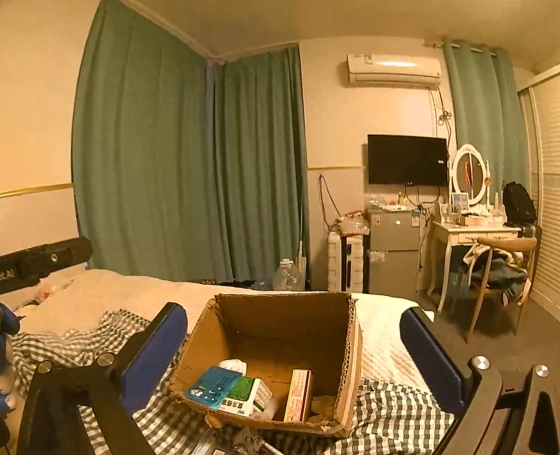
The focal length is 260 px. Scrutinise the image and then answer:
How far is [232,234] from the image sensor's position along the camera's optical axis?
246.0 centimetres

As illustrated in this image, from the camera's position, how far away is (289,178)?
2244mm

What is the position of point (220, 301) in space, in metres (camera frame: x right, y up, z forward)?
(-0.116, -0.141, 0.473)

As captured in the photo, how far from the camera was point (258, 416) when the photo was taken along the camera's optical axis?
32.3cm

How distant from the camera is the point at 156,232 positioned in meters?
1.60

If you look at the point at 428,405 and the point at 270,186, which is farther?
the point at 270,186

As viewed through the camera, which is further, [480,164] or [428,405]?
[480,164]

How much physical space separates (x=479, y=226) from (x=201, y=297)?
74.36 inches

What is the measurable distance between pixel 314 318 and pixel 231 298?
0.16m

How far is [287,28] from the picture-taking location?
1.76 meters

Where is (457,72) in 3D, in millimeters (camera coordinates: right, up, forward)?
(1531, 1378, 1539)

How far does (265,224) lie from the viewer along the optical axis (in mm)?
2384

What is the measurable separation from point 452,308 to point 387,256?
27.70 inches

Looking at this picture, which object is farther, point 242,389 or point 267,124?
point 267,124

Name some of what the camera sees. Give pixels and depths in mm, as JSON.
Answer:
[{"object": "open cardboard box", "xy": [282, 296], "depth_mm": 444}, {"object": "tall tan carton", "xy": [299, 394], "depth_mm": 325}, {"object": "white dressing table", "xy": [474, 231], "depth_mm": 1441}, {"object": "wooden chair", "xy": [515, 245], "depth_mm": 961}, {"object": "teal blister pack", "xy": [212, 385], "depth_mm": 345}, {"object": "small fridge", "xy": [395, 252], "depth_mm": 1725}]

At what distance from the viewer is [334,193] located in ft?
7.04

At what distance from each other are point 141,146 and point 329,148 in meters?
1.48

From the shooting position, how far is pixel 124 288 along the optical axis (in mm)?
792
